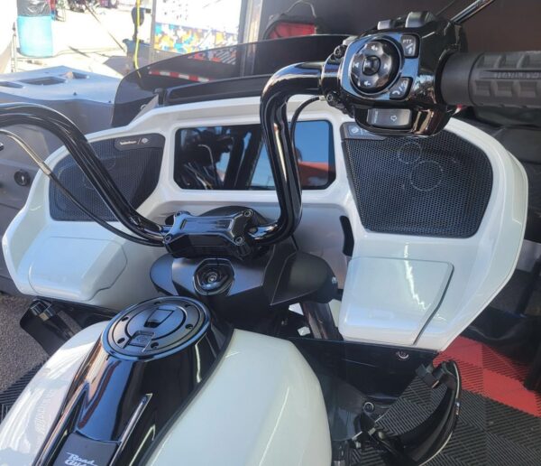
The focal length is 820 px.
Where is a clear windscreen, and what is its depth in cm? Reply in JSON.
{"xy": [215, 71], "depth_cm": 143.8}
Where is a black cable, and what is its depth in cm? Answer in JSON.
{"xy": [98, 219], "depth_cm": 106.3}
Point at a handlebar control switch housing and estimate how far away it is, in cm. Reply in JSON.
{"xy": [395, 74], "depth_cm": 73.1}
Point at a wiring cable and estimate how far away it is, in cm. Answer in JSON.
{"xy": [298, 115], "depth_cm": 96.2}
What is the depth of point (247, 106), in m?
1.15
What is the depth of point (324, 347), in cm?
101.8
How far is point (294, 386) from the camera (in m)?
0.93
